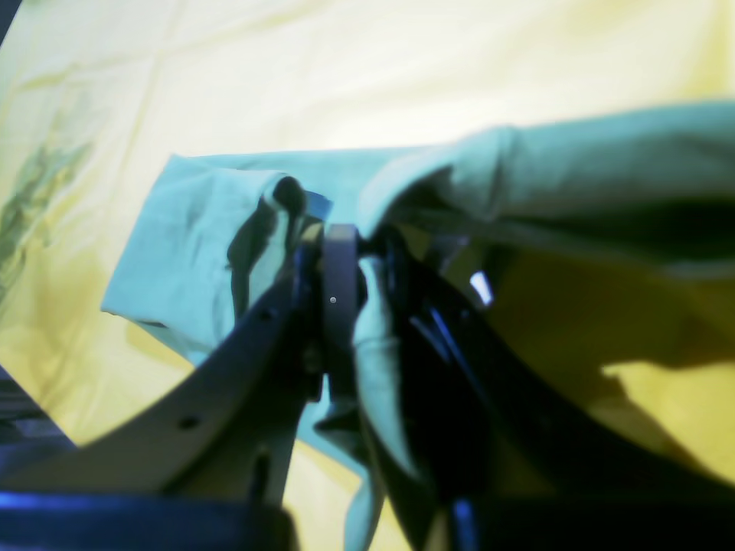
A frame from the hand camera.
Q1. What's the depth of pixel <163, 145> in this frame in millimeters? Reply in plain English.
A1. Pixel <163, 145> has a depth from the camera of 392 mm.

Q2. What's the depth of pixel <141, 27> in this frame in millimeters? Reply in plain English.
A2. Pixel <141, 27> has a depth from the camera of 497 mm.

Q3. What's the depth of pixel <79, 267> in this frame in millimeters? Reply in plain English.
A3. Pixel <79, 267> has a depth from the camera of 398 mm.

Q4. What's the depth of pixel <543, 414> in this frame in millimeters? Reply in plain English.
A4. Pixel <543, 414> has a depth from the camera of 61 mm.

